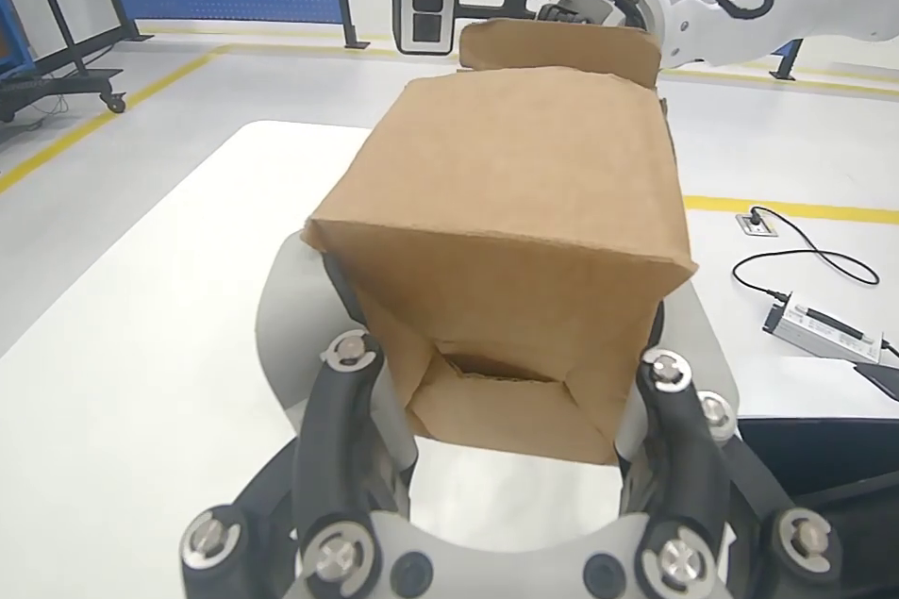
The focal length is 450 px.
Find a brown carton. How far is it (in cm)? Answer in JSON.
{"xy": [504, 227], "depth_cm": 8.5}
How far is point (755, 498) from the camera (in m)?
0.075
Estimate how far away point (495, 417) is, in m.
0.122
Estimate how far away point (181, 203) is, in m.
0.512
